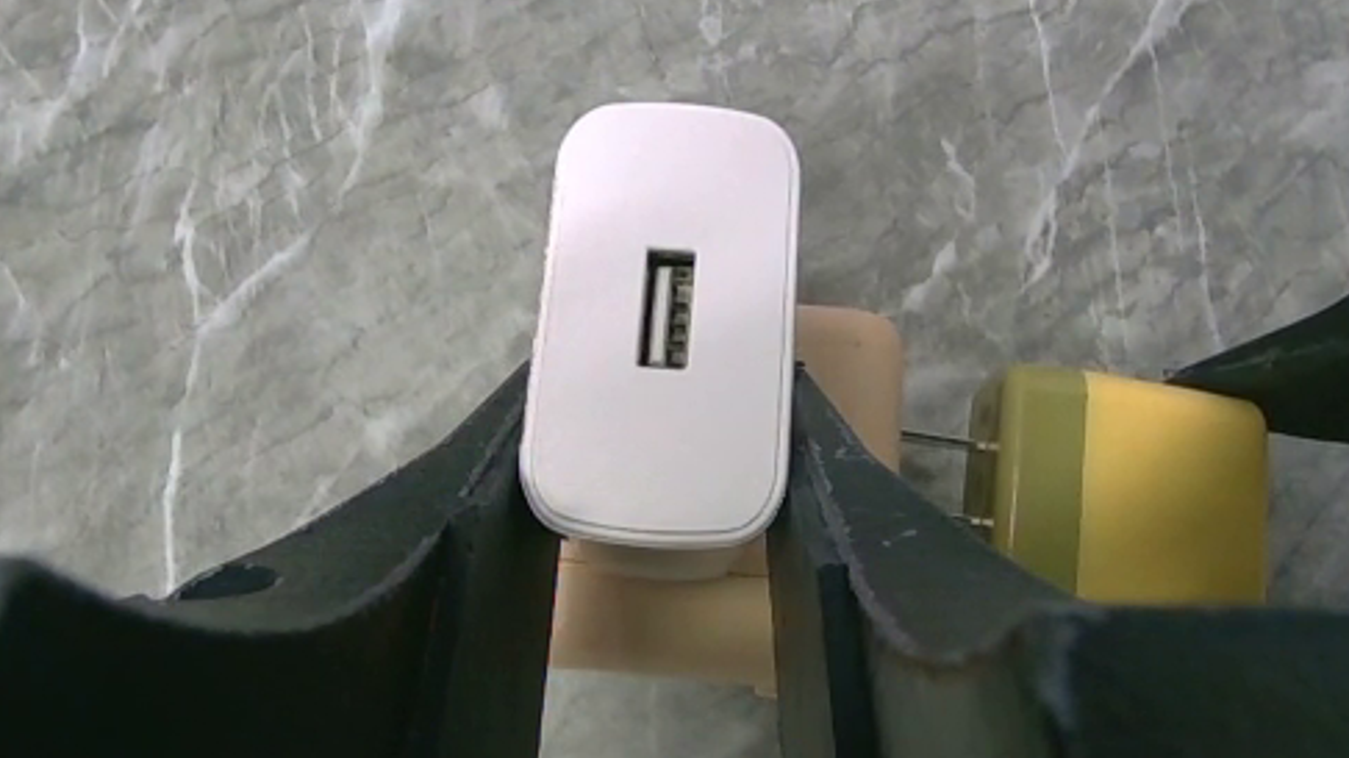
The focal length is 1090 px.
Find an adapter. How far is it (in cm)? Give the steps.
Position in the image: (659, 381)
Endpoints: (538, 317), (793, 335)
Apparent size = sqrt((793 - 538)^2 + (335 - 317)^2) = 256 px
True size: about 2.7 cm
Depth = focal length * true size / apparent size = 1090 * 2.7 / 256 = 11.5 cm
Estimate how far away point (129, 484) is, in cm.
21.7
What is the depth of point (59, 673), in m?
0.032
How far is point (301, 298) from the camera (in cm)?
23.0
